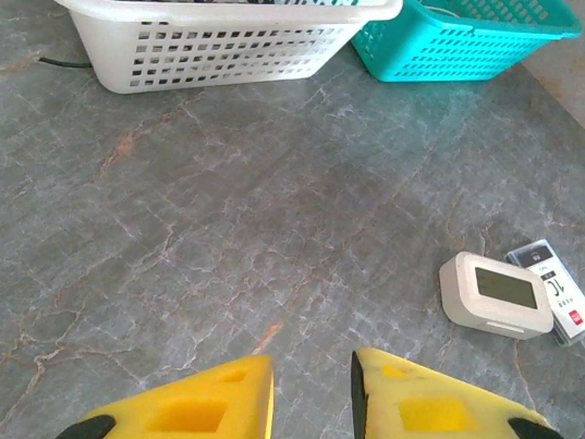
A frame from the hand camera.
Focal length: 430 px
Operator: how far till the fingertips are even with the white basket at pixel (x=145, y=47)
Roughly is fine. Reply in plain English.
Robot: Looks like 221 mm.
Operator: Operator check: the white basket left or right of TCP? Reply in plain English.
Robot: Left, I think.
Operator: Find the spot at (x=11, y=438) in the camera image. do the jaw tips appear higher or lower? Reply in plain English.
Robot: The jaw tips are higher in the camera image.
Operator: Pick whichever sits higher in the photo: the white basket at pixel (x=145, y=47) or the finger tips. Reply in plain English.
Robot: In the photo, the white basket at pixel (x=145, y=47) appears higher than the finger tips.
